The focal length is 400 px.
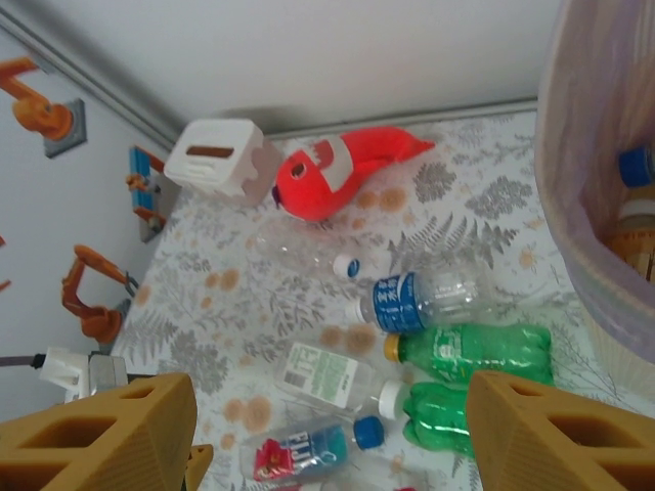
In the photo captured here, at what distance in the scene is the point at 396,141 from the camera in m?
0.540

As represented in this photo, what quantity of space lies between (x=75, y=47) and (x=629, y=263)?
871 mm

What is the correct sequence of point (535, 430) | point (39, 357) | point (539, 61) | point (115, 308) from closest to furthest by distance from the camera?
point (535, 430), point (39, 357), point (539, 61), point (115, 308)

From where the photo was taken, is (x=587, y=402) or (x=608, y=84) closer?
(x=587, y=402)

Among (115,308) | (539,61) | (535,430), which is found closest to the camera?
(535,430)

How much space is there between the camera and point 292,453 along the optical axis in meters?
0.421

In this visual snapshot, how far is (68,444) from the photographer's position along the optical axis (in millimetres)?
72

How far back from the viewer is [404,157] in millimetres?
526

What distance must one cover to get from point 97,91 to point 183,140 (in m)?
0.188

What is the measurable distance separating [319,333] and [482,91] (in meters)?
0.411

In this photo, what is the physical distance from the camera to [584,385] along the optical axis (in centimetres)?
36.7

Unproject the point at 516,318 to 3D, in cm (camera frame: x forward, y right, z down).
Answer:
(41.9, 19.6, 7.7)

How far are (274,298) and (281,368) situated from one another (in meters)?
0.131

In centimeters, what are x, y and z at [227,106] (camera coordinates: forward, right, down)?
(81.1, -20.3, -27.8)

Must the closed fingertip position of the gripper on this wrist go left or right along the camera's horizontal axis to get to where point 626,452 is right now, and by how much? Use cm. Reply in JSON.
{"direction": "right", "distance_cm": 4.3}

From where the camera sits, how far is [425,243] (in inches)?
20.01

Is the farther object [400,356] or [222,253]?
[222,253]

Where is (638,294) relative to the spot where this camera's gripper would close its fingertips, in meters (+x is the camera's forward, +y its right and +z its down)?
(0.031, 0.096, -0.019)

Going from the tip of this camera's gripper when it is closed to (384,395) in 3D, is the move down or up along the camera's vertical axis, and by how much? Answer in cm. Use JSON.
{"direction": "down", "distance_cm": 12.1}

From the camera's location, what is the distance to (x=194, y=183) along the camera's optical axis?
0.683 metres

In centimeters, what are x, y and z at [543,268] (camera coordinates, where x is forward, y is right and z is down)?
(42.5, 22.9, 2.5)

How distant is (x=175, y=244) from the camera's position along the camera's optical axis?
0.771m

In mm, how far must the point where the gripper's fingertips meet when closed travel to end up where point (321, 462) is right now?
373

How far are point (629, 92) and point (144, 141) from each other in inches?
32.80

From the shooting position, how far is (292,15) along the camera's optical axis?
54.6cm
